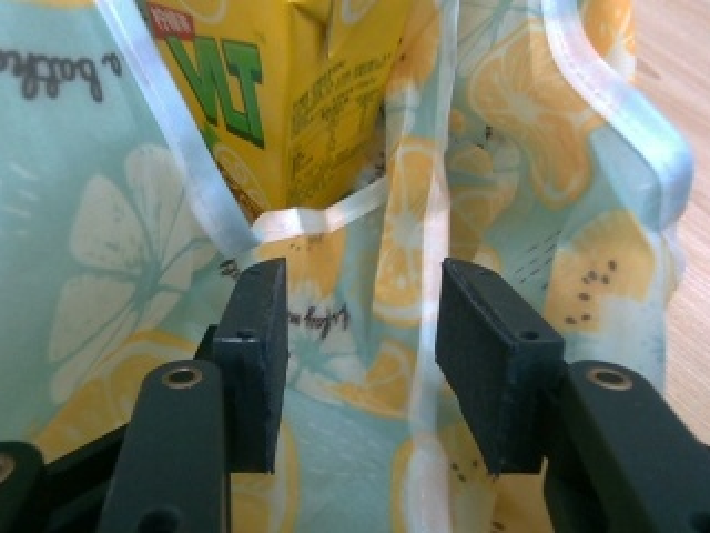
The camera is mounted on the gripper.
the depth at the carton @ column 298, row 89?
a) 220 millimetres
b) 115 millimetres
b)
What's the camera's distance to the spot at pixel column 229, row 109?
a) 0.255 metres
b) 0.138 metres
b)
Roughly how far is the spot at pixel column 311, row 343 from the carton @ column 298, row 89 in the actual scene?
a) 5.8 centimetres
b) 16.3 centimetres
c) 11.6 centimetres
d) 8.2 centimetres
d)
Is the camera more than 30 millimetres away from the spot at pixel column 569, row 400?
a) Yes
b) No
a)
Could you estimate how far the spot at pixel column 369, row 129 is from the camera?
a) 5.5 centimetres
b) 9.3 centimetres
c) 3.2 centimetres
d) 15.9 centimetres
d)
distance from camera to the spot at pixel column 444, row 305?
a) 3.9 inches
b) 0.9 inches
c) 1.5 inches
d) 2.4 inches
a)
